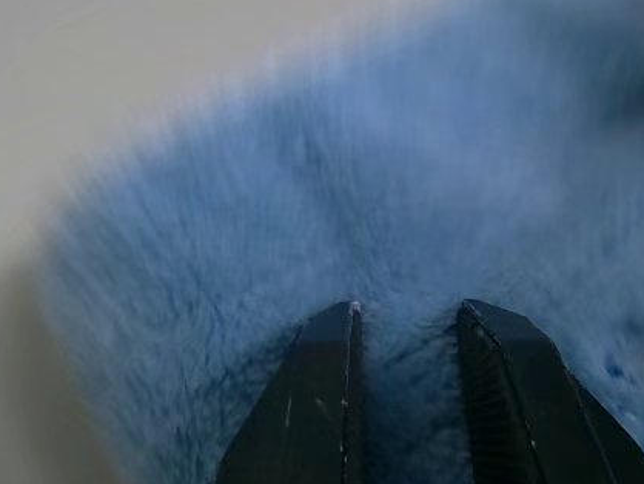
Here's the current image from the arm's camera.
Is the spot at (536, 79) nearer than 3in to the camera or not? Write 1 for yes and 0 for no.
0
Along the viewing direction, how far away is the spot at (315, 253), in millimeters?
109mm
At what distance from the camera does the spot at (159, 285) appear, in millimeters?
101mm
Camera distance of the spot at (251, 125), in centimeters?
12.3cm
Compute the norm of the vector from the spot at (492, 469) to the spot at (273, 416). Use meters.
0.028m
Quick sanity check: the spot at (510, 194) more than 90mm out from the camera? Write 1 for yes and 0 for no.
1
